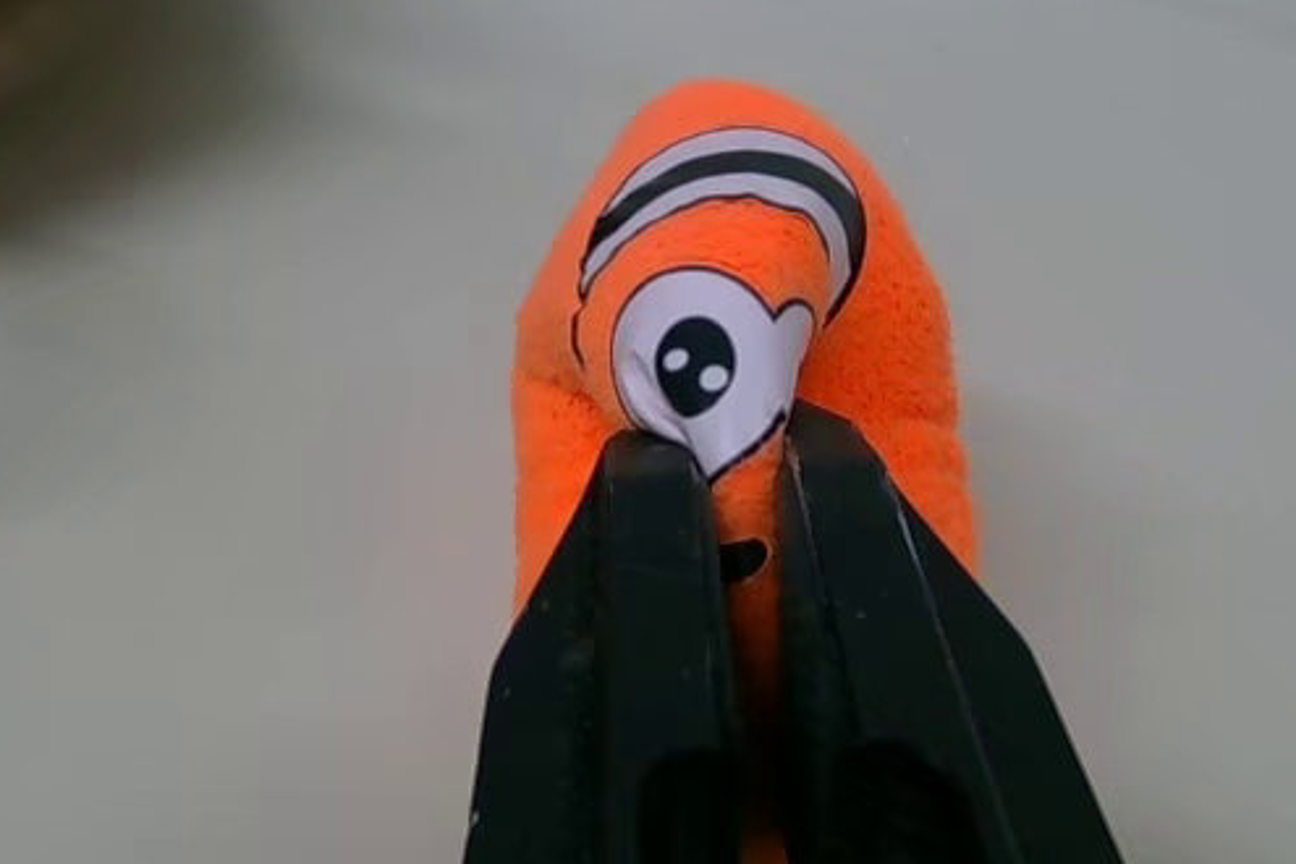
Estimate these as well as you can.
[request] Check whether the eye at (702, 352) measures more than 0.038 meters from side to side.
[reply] no
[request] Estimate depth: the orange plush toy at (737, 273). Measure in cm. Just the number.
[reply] 8.9
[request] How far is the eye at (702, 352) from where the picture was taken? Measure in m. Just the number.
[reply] 0.087
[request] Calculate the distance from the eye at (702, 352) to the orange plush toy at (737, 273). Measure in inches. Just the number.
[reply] 0.3
